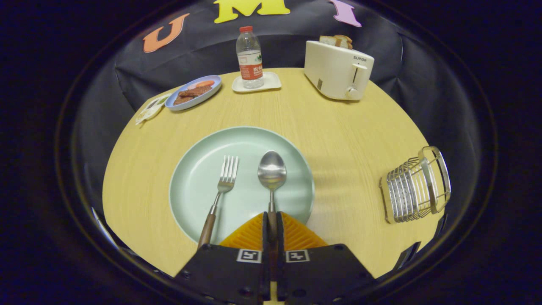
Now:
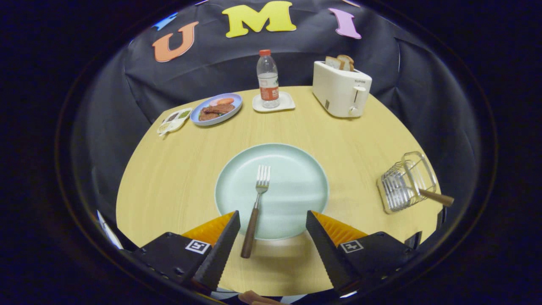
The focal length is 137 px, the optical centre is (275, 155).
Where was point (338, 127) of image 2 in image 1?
[332, 110]
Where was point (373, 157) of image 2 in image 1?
[375, 149]
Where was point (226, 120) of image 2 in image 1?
[200, 104]
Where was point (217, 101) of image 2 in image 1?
[196, 84]
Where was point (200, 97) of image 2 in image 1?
[183, 83]
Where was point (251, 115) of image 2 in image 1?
[229, 96]
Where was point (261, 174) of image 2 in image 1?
[225, 168]
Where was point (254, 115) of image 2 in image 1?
[232, 96]
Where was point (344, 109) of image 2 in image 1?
[340, 90]
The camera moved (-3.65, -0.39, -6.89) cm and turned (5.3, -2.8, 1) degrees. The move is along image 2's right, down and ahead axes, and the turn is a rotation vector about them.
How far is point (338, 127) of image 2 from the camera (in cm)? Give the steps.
In image 1: (332, 110)
Lens distortion: too large to triangulate
Depth by eye ≈ 35.5 cm
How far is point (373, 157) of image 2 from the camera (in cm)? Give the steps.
In image 1: (375, 149)
Lens distortion: too large to triangulate
Depth by eye ≈ 27.7 cm
